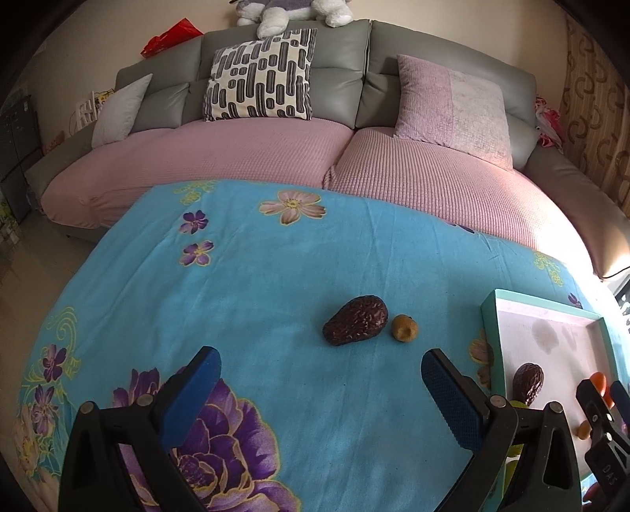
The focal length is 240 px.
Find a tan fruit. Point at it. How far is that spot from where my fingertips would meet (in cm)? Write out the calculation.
Where the fingertips would meet: pixel (318, 340), depth ~ 13.1 cm
Tan fruit: pixel (405, 329), depth ~ 19.5 cm
Forward = object depth - fingertip depth = 19.5 - 13.1 = 6.4 cm
Right of the fingertips ~ 7.4 cm
Down from the fingertips ~ 1.0 cm
Distance = sqrt(forward**2 + right**2 + down**2) = sqrt(6.4**2 + 7.4**2 + 1.0**2) = 9.8 cm
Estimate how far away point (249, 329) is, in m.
0.202
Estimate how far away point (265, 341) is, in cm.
19.7
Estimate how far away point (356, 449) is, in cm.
14.3
